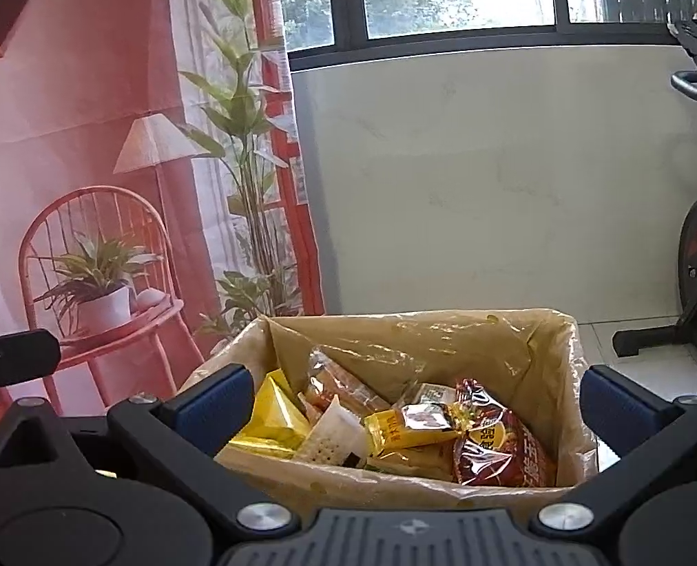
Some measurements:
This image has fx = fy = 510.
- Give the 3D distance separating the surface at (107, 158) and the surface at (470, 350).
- They're about 38.7 inches apart.
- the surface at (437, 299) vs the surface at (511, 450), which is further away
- It would be the surface at (437, 299).
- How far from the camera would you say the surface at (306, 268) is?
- I'd estimate 63.2 inches.
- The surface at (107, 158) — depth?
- About 42.2 inches from the camera.
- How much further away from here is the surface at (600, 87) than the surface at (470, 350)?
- By about 38.1 inches.
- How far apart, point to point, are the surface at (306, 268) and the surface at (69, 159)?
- Close to 32.0 inches.
